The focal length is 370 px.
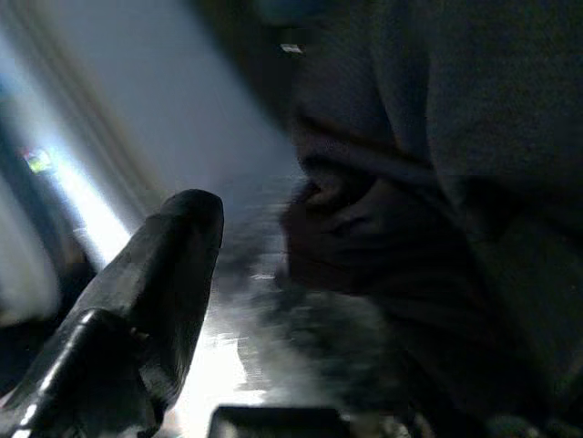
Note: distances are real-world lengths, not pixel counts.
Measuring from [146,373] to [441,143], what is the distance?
0.064 meters

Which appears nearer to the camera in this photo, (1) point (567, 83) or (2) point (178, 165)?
(1) point (567, 83)

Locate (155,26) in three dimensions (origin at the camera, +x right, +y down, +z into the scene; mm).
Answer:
(-69, -95, 186)

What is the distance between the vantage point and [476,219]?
7.6cm

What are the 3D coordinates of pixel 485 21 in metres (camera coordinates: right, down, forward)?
(0.029, -0.029, 0.055)

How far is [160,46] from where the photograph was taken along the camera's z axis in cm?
18.6

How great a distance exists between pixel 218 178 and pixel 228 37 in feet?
0.316

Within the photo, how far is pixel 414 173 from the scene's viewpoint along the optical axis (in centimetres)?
7.8

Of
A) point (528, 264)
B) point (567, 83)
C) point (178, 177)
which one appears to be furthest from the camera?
point (178, 177)

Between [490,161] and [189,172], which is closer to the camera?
[490,161]

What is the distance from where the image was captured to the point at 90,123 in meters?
0.161

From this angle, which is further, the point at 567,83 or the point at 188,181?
the point at 188,181

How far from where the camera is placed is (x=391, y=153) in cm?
7.9

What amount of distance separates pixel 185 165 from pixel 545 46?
15.6cm

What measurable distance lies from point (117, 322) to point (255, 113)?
189 mm

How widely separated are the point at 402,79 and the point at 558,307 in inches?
2.03

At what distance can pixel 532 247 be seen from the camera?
72 millimetres

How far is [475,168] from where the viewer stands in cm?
6.4

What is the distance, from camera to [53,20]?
15.4 centimetres

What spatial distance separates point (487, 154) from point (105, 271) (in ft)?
0.222

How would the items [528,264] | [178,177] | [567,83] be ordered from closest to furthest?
[567,83]
[528,264]
[178,177]

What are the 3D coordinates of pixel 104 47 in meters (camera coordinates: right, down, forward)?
(-0.084, -0.075, 0.165)

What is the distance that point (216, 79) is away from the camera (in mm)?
210
